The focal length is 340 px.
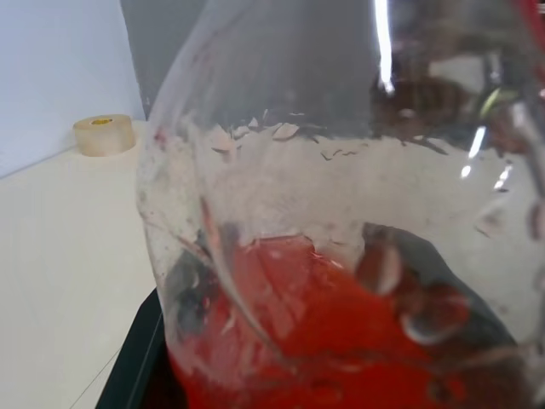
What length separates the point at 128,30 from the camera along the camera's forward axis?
0.83 meters

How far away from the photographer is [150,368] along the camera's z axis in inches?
2.43

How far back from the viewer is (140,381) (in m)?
0.06

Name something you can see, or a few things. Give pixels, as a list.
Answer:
- drink [341,342]

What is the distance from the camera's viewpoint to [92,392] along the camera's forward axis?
22.6 cm
